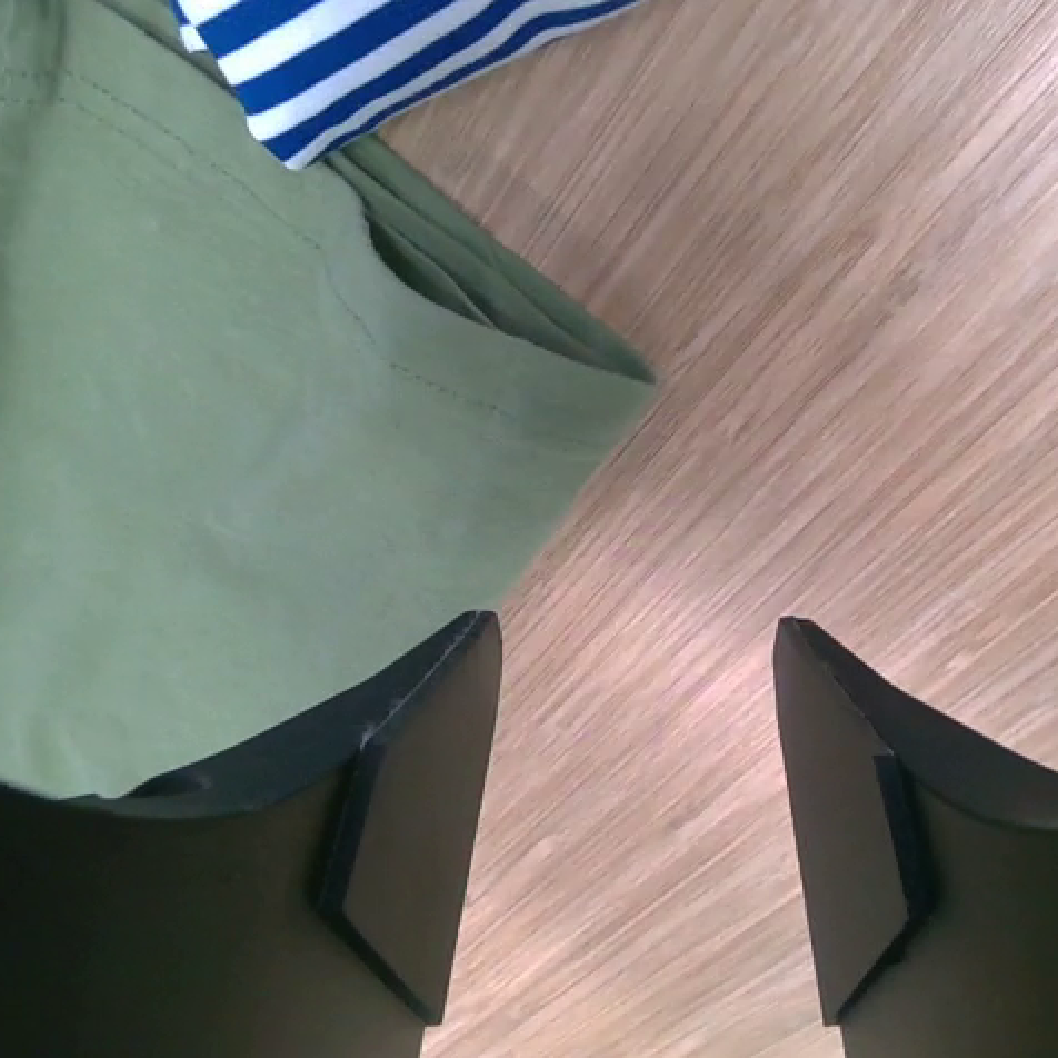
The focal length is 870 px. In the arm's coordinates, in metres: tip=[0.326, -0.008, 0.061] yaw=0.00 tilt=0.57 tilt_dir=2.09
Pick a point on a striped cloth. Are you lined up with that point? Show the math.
Striped cloth: at (321, 72)
Going straight down, the gripper lands at: (701, 535)
Error right in the picture: about -0.058 m
Error up in the picture: about 0.089 m
Picture right, in the arm's axes = (cos(yaw), sin(yaw)) = (cos(0.00), sin(0.00)) = (1.000, 0.000)
Picture up, in the arm's axes = (-sin(yaw), cos(yaw)) = (0.000, 1.000)
Move = error right * picture right + error up * picture up = -0.058 * (1.000, 0.000) + 0.089 * (0.000, 1.000) = (-0.058, 0.089) m
New position = tip + move = (0.326, -0.008) + (-0.058, 0.089) = (0.268, 0.081) m
Distance to move = sqrt((-0.058)^2 + 0.089^2) = 0.106 m
Lined up (within 0.02 m)? 0.106 >= 0.02, so no
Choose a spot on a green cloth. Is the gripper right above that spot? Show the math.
Green cloth: at (261, 432)
Going straight down, the gripper lands at: (701, 535)
Error right in the picture: about -0.110 m
Error up in the picture: about 0.015 m
Picture right, in the arm's axes = (cos(yaw), sin(yaw)) = (cos(0.00), sin(0.00)) = (1.000, 0.000)
Picture up, in the arm's axes = (-sin(yaw), cos(yaw)) = (0.000, 1.000)
Move = error right * picture right + error up * picture up = -0.110 * (1.000, 0.000) + 0.015 * (0.000, 1.000) = (-0.110, 0.015) m
New position = tip + move = (0.326, -0.008) + (-0.110, 0.015) = (0.216, 0.007) m
Distance to move = sqrt((-0.110)^2 + 0.015^2) = 0.111 m
Lined up (within 0.02 m)? 0.111 >= 0.02, so no
